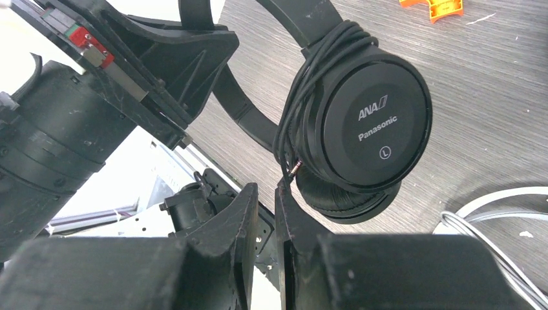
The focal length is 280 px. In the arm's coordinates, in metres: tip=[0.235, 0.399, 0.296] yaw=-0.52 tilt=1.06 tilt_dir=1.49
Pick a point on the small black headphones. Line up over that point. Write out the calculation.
Small black headphones: at (347, 141)
Going straight down, the gripper lands at: (306, 187)
Error right in the image ≈ 0.041 m
Error up in the image ≈ 0.026 m
Image right, in the arm's axes = (cos(yaw), sin(yaw)) = (cos(-0.52), sin(-0.52)) = (0.868, -0.497)
Image up, in the arm's axes = (-sin(yaw), cos(yaw)) = (0.497, 0.868)
Move = error right × image right + error up × image up = 0.041 × (0.868, -0.497) + 0.026 × (0.497, 0.868) = (0.049, 0.002) m
Goal = tip + move = (0.235, 0.399) + (0.049, 0.002) = (0.284, 0.401) m
Distance to move = √(0.049² + 0.002²) = 0.049 m
Already lined up (within 0.02 m)? 0.049 ≥ 0.02, so no
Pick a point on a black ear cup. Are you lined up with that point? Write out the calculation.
Black ear cup: at (347, 206)
Going straight down, the gripper lands at: (306, 187)
Error right in the image ≈ 0.027 m
Error up in the image ≈ -0.011 m
Image right, in the arm's axes = (cos(yaw), sin(yaw)) = (cos(-0.52), sin(-0.52)) = (0.868, -0.497)
Image up, in the arm's axes = (-sin(yaw), cos(yaw)) = (0.497, 0.868)
Move = error right × image right + error up × image up = 0.027 × (0.868, -0.497) + (-0.011) × (0.497, 0.868) = (0.018, -0.023) m
Goal = tip + move = (0.235, 0.399) + (0.018, -0.023) = (0.253, 0.376) m
Distance to move = √(0.018² + (-0.023)²) = 0.029 m
Lined up (within 0.02 m)? 0.029 ≥ 0.02, so no
